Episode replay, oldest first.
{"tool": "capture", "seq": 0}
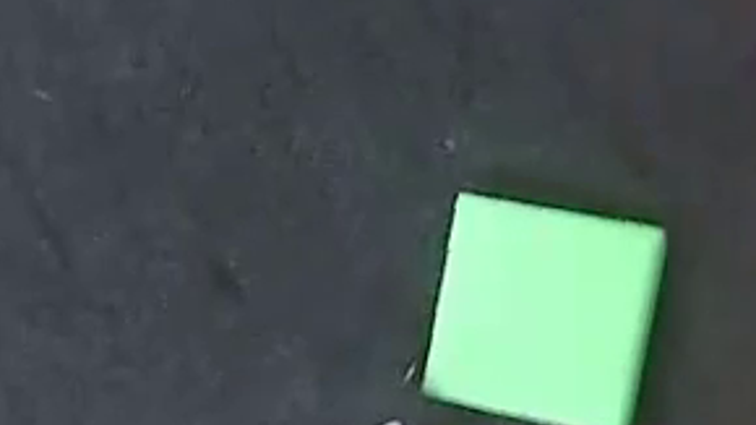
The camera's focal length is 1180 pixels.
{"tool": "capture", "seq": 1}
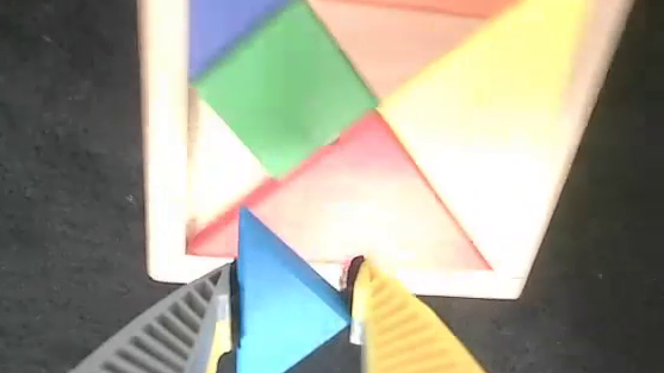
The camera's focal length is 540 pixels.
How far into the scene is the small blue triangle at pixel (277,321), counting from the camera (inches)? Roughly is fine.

~5 inches

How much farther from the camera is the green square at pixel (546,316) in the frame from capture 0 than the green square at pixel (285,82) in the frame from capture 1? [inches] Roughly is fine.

2 inches

